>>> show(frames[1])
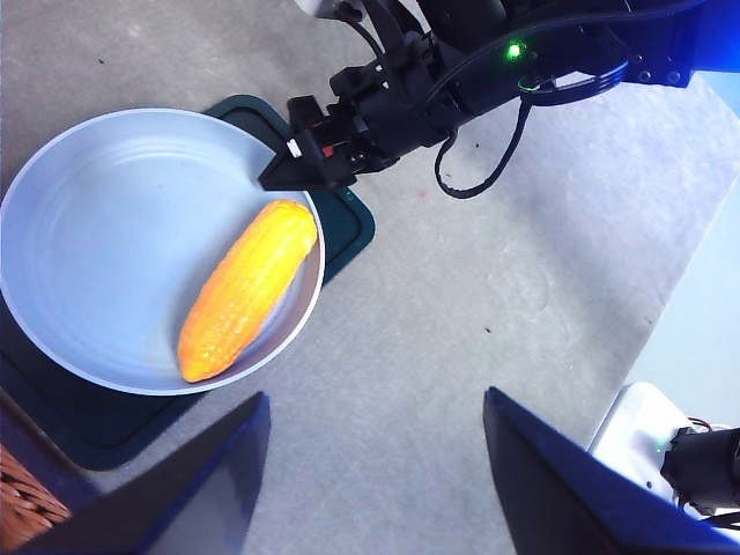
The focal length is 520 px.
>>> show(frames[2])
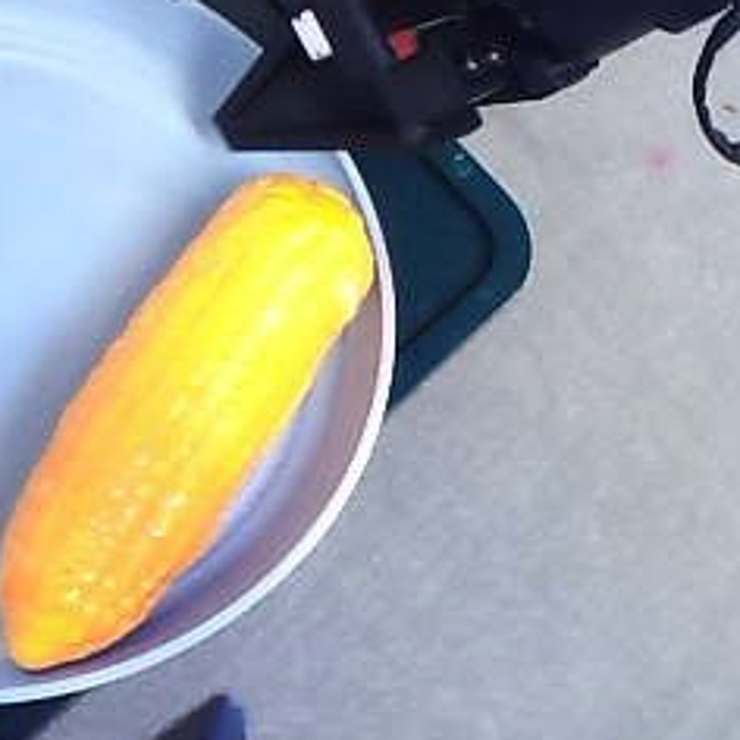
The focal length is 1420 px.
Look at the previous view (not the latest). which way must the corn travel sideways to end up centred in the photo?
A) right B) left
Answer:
A
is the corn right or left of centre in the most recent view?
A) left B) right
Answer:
A
